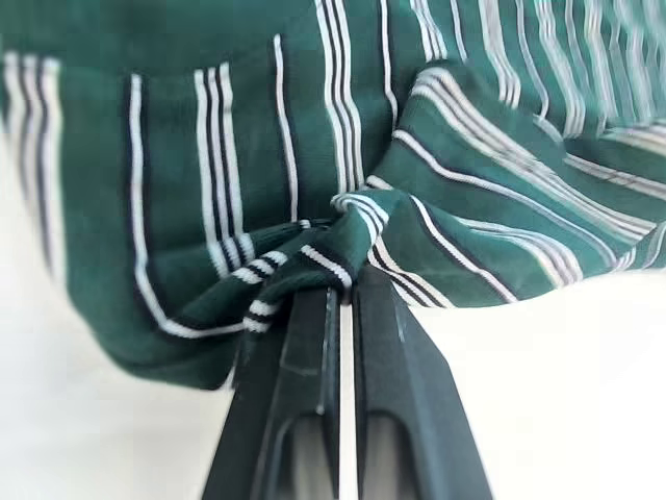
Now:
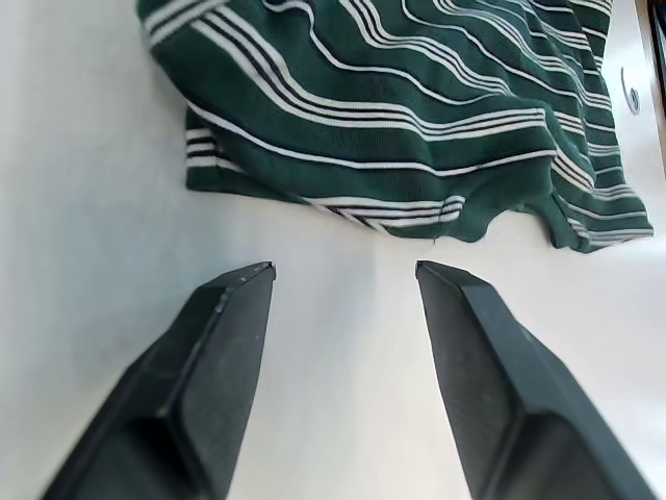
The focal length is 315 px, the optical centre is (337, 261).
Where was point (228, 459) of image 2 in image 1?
on the gripper
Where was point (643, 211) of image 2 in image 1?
out of view
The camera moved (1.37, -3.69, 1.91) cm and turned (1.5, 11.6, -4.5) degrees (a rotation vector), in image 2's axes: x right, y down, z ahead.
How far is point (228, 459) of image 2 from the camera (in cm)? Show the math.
In image 1: it moves with the camera, so can't triangulate
Estimated depth ≈ 6.9 cm
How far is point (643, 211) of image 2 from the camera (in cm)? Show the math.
In image 1: out of view, so can't triangulate
Estimated depth ≈ 23.7 cm
